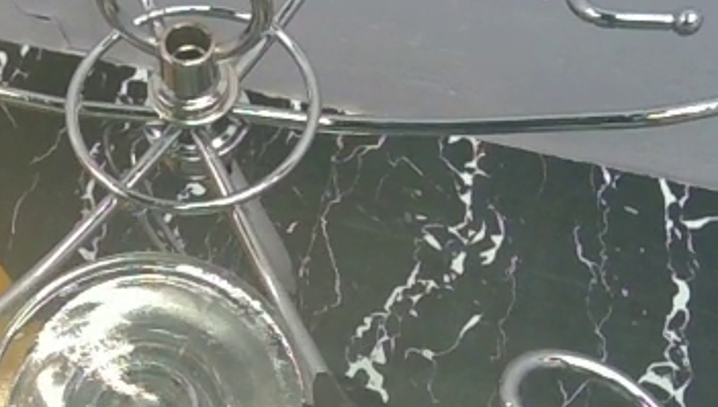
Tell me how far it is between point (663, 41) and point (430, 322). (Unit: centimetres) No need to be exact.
19 centimetres
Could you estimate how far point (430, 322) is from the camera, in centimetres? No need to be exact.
53 centimetres
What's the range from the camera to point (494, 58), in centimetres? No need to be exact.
53 centimetres
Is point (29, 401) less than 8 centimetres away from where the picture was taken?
No
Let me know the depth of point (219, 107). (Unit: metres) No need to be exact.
0.19 metres
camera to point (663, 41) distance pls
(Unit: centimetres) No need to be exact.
51 centimetres
